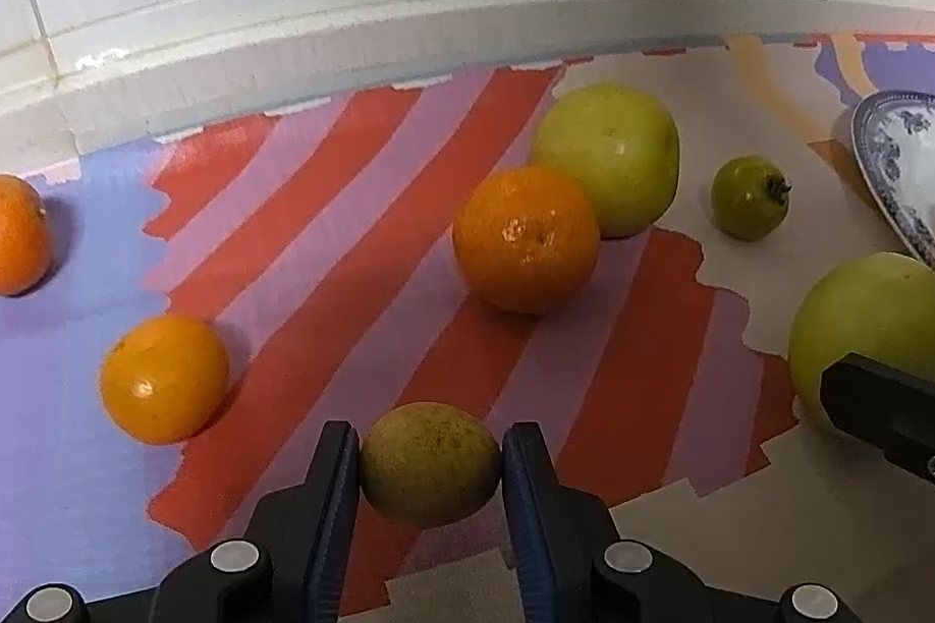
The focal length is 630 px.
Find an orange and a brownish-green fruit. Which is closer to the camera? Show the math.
Orange: at (525, 235), depth: about 16.0 cm
Brownish-green fruit: at (428, 469), depth: about 10.8 cm
Depths: 10.8 < 16.0
Closer to the camera: brownish-green fruit
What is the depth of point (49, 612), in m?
0.061
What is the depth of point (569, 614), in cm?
7.0
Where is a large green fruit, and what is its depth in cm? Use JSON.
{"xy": [886, 308], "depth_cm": 12.4}
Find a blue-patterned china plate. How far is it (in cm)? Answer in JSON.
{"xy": [926, 152], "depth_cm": 23.7}
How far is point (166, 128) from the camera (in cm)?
23.3
